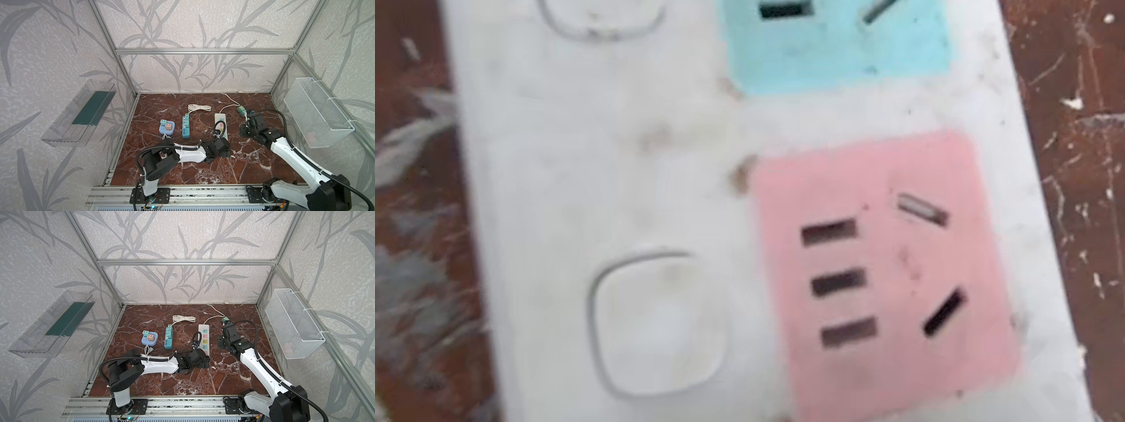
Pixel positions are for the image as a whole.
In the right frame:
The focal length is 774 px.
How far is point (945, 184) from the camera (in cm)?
11.0
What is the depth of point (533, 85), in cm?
9.4
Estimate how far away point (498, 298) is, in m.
0.09
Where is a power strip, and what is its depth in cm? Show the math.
Position in the image: (644, 176)
Edge pixels: (474, 227), (1030, 145)
Span in pixels = sqrt((1030 - 474)^2 + (227 - 145)^2) = 562 px
True span ≈ 7.6 cm
Distance from the camera = focal length * true span / span in pixels = 774 * 7.6 / 562 = 10.5 cm
